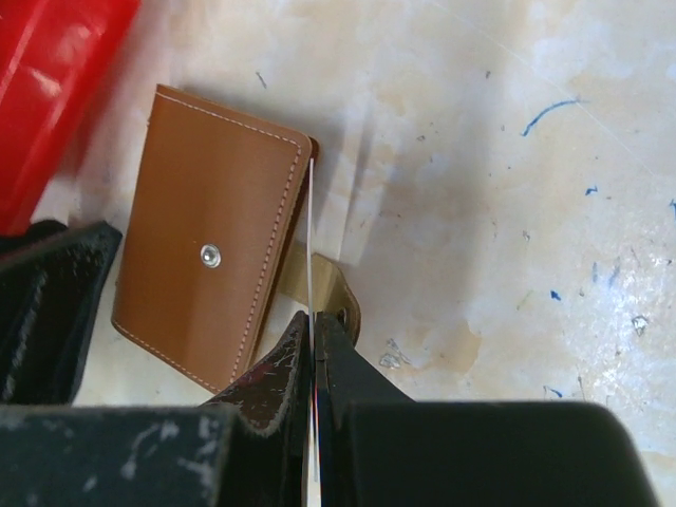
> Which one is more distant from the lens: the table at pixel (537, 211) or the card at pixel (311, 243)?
The card is further away.
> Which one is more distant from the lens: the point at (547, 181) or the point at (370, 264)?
The point at (370, 264) is further away.
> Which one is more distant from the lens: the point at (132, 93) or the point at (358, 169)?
The point at (132, 93) is further away.
